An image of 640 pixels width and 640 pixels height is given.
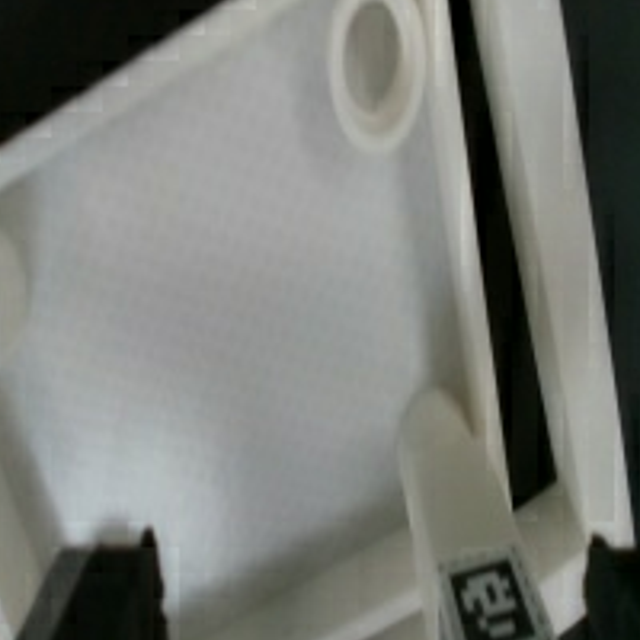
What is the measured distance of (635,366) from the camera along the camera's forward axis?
0.756 ft

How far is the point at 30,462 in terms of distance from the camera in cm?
22.8

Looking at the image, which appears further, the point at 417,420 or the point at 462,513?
the point at 417,420

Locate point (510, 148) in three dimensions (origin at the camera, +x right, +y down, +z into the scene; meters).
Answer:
(0.072, -0.037, 0.190)

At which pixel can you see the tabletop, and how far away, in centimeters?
[232,312], 21.7 centimeters

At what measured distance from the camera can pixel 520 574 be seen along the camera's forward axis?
0.161 m

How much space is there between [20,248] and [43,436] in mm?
48

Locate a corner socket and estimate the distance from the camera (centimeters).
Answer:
(376, 49), 19.4 centimeters

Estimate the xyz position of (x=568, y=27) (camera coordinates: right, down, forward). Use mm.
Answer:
(98, -65, 197)

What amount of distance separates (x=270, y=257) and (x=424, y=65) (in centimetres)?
7.7

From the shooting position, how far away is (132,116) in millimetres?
198

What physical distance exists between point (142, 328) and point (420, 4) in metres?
0.134

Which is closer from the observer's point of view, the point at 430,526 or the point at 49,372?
the point at 430,526

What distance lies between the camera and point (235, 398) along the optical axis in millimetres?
226

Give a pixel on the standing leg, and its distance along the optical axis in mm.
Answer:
(472,552), 169 mm

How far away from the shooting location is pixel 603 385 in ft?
0.657

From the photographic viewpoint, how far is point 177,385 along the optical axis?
223 millimetres

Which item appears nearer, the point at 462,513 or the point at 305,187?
the point at 462,513

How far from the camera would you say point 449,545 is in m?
0.172

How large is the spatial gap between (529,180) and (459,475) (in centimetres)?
6.7
